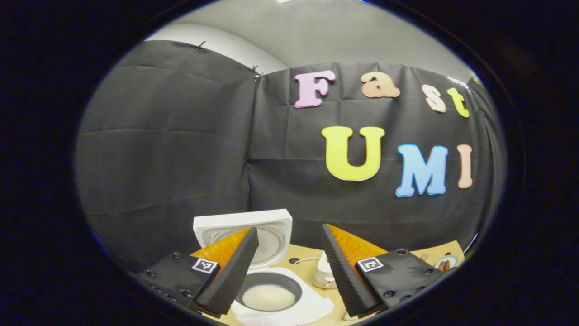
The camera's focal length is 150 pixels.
the point at column 366, row 82 minus the point at column 267, row 256 depth	34 cm.
nearer to lens (the point at column 277, row 110 / the point at column 224, row 204)	The point at column 224, row 204.
farther target (the point at column 170, row 195, the point at column 390, row 230)	The point at column 390, row 230.
depth reading for the point at column 325, row 172	79 cm.
